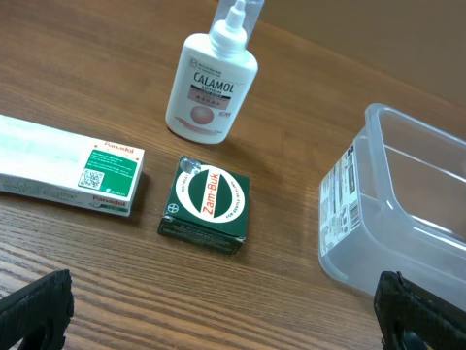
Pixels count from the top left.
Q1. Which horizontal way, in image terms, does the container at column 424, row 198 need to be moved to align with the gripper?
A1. left

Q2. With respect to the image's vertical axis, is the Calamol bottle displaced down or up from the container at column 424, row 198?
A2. up

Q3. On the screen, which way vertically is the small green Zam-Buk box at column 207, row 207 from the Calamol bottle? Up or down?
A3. down

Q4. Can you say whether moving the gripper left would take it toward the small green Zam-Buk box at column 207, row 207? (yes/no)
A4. yes

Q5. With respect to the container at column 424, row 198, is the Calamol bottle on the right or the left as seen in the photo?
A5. left

